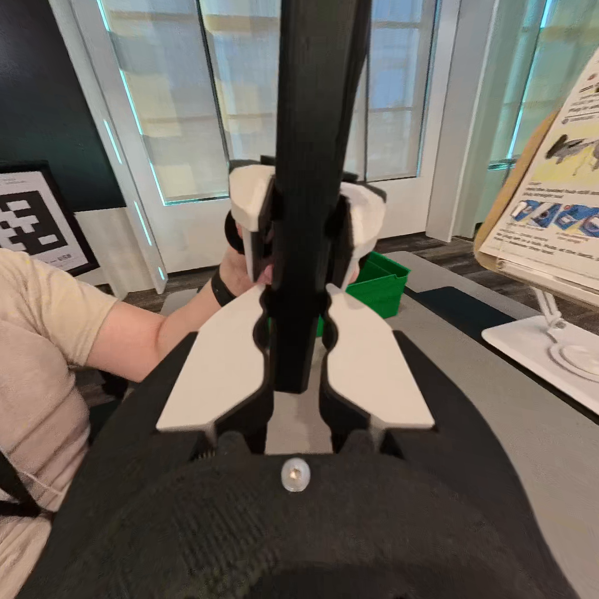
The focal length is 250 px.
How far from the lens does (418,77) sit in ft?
8.837

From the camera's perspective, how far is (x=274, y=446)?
0.300 metres

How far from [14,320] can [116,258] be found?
255.3cm

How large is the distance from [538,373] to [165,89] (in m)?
3.043

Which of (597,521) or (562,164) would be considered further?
(562,164)

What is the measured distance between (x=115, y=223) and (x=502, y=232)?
2772 mm

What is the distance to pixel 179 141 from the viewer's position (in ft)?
7.721

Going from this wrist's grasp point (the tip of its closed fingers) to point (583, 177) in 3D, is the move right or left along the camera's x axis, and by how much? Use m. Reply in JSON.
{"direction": "right", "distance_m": 0.344}

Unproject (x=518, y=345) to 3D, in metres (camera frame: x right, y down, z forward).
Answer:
(0.357, 0.074, 0.410)

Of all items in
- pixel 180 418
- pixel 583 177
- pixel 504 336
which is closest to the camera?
pixel 180 418

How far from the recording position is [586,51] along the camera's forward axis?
10.007 feet

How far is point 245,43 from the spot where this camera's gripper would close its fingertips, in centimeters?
305.7

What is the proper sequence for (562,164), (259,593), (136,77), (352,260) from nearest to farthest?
(259,593) → (352,260) → (562,164) → (136,77)

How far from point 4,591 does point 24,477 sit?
0.289 feet

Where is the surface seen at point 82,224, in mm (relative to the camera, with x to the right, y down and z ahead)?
(-1875, -645, 2168)

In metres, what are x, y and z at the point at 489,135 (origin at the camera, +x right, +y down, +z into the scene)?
(2.084, -1.806, 2.763)

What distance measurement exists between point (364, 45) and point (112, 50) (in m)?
3.047

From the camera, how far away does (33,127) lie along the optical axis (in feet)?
3.284

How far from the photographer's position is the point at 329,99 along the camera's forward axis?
0.249ft

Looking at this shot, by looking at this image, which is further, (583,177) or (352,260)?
(583,177)

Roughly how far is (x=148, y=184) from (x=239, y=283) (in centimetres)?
275.5

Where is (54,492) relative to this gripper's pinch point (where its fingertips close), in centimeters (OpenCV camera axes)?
(-27.2, 22.2, 13.5)

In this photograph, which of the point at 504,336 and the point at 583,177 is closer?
the point at 583,177

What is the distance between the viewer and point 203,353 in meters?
0.084

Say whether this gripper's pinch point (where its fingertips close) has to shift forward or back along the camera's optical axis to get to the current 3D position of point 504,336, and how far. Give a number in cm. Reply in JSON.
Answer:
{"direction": "forward", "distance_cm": 28.5}

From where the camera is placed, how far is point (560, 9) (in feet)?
9.062

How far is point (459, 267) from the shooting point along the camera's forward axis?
2.446m
